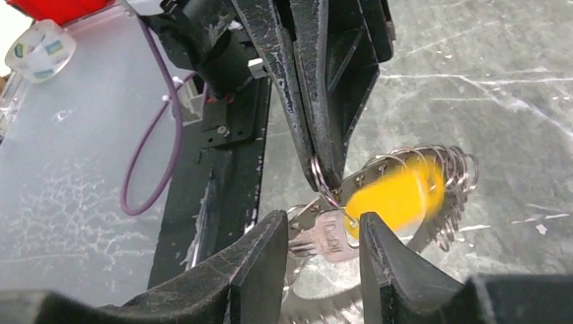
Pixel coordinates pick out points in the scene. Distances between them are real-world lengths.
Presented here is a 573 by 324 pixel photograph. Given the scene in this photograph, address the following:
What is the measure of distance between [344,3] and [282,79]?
0.052m

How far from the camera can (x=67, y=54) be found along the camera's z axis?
0.809 m

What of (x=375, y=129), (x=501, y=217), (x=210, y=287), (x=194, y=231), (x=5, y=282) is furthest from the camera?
(x=5, y=282)

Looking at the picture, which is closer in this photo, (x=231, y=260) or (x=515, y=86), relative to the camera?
(x=231, y=260)

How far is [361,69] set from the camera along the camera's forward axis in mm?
208

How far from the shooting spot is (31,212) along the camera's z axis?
2.032ft

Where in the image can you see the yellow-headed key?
[396, 191]

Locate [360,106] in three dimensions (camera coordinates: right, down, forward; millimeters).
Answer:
(35, -26, 198)

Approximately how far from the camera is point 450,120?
0.391m

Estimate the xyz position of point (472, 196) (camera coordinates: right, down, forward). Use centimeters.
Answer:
(15.7, 2.9, 34.3)

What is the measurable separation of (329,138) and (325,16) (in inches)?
1.86

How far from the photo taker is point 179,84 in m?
0.608

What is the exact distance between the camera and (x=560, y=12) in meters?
0.394

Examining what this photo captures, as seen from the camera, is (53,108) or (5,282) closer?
(5,282)

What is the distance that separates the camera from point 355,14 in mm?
194

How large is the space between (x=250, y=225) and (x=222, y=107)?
0.166 meters

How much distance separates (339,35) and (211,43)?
298 millimetres

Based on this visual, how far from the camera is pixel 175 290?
8.3cm
